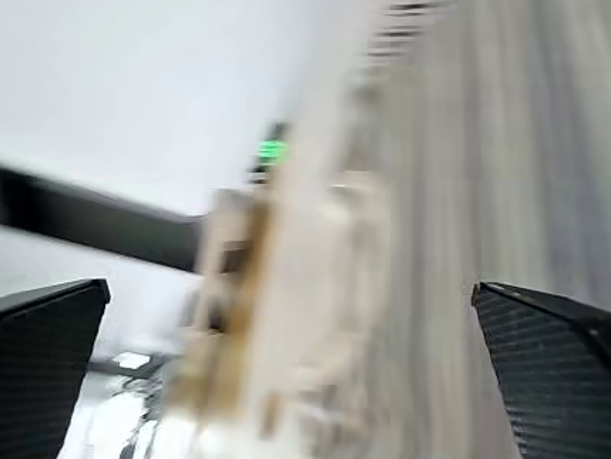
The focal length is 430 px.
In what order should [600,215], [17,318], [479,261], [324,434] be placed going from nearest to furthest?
[17,318]
[600,215]
[479,261]
[324,434]

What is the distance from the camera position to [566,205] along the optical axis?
14.8cm

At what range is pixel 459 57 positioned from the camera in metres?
0.25

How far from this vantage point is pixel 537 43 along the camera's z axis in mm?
192

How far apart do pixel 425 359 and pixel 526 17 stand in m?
0.16

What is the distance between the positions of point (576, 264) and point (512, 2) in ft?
0.48

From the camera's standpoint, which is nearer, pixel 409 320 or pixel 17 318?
pixel 17 318

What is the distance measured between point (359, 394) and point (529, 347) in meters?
0.17

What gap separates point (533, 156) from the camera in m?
0.17

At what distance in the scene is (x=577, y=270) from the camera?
0.14 m

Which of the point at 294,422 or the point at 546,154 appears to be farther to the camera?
the point at 294,422

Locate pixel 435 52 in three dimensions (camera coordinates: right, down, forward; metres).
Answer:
(0.082, -0.111, 0.287)

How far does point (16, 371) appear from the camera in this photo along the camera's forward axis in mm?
63

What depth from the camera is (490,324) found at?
8.9 centimetres

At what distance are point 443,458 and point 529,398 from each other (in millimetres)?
106

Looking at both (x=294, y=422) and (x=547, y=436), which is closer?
(x=547, y=436)

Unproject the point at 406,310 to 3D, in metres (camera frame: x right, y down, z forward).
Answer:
(0.052, 0.042, 0.219)

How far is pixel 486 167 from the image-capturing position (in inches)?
7.74

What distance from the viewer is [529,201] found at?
0.541ft

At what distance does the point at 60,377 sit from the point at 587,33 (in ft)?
0.65

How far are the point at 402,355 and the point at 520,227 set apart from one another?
85 millimetres

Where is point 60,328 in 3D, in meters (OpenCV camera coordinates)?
(-0.044, 0.018, 0.075)

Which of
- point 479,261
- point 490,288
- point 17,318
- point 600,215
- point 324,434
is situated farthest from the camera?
point 324,434
